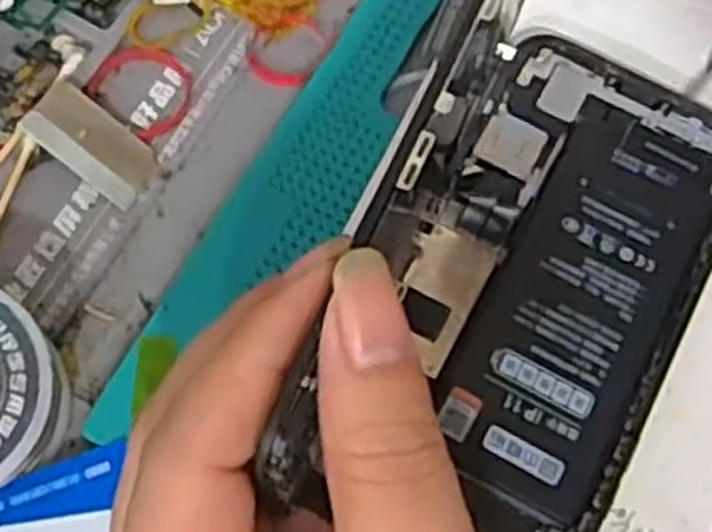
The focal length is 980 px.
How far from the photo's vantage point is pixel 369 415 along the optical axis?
0.174 metres

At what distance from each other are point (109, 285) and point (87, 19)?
84 millimetres

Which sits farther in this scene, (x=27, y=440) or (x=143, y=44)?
(x=143, y=44)

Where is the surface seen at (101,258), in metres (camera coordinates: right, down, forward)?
(-0.071, -0.002, 0.269)

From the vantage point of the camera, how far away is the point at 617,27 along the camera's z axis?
0.996ft

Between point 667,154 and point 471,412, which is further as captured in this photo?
point 667,154

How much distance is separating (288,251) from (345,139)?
0.126 ft

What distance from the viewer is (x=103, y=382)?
0.258 m

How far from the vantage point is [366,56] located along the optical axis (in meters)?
0.293

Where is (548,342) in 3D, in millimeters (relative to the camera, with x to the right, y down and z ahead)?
(50, 20, 262)

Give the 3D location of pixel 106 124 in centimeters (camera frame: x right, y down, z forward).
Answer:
(-7.2, -4.1, 27.6)

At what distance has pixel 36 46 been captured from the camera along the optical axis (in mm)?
287

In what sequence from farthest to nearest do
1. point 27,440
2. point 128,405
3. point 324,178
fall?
point 324,178
point 128,405
point 27,440

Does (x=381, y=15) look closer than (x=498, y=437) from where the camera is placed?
No

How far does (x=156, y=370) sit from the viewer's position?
0.253 m

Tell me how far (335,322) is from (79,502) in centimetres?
10.4

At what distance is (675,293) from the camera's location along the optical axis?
26.9 centimetres

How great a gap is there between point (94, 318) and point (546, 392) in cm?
12.2

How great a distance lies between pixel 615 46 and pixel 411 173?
137 millimetres

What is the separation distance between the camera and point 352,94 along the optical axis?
288 millimetres

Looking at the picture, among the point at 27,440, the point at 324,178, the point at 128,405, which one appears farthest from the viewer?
the point at 324,178

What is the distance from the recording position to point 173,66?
29.1 centimetres

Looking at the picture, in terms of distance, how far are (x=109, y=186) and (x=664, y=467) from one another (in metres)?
0.167
